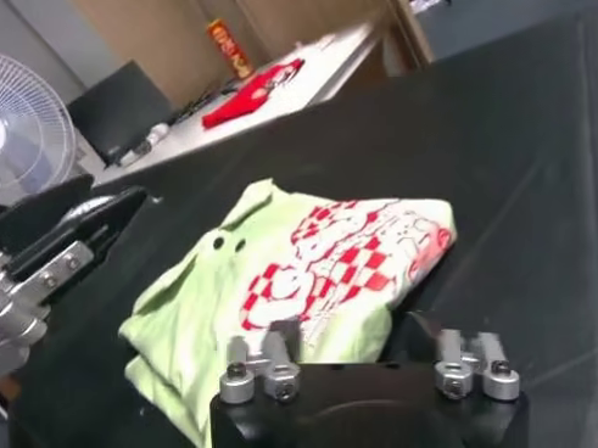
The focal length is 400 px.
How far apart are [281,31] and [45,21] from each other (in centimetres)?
104.9

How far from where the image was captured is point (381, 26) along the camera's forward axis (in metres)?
1.073

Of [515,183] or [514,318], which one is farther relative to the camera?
[515,183]

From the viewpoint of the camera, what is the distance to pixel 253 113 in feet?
3.107

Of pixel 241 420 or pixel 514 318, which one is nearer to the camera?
pixel 241 420

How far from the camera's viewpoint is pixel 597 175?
239 millimetres

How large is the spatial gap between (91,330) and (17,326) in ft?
1.307

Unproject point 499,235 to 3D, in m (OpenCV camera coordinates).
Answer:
(0.132, 0.008, 0.251)

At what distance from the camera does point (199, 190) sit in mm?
715

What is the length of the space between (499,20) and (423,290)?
322.2cm

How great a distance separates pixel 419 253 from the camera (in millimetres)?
245

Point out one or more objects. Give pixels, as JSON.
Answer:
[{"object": "shirt", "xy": [299, 280]}]

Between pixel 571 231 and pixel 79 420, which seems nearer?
pixel 571 231

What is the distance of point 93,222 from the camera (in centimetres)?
24.4

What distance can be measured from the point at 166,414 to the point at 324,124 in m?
0.441

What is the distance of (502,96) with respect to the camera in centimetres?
37.3

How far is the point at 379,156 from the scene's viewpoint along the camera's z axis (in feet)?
1.405

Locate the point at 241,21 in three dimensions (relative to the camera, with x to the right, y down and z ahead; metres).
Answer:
(-0.211, -0.758, 1.530)
